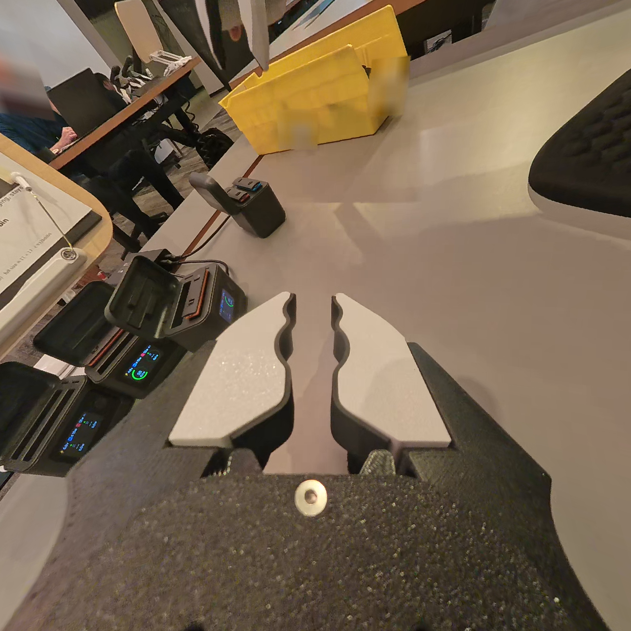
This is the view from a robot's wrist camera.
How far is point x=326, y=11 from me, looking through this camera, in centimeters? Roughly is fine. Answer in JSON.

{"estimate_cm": 65}

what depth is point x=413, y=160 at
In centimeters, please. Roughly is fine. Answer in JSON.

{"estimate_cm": 30}

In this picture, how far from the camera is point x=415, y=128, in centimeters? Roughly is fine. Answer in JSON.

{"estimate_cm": 34}

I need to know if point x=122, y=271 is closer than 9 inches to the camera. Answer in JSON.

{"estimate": false}

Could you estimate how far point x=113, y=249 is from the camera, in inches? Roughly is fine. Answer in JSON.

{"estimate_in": 112}

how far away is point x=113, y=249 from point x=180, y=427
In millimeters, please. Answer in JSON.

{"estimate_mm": 3566}

